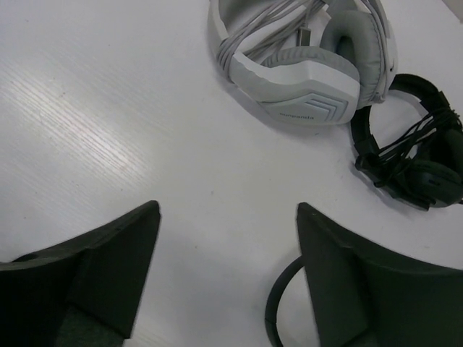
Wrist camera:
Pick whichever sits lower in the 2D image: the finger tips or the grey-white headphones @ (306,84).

The finger tips

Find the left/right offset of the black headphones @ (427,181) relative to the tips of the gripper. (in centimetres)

Right: 23.5 cm

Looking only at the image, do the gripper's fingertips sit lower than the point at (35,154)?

Yes

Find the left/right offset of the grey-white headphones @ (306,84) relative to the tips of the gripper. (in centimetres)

Right: 7.1 cm

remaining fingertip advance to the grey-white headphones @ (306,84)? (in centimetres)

16.0 cm

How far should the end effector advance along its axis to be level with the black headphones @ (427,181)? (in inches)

5.2 in

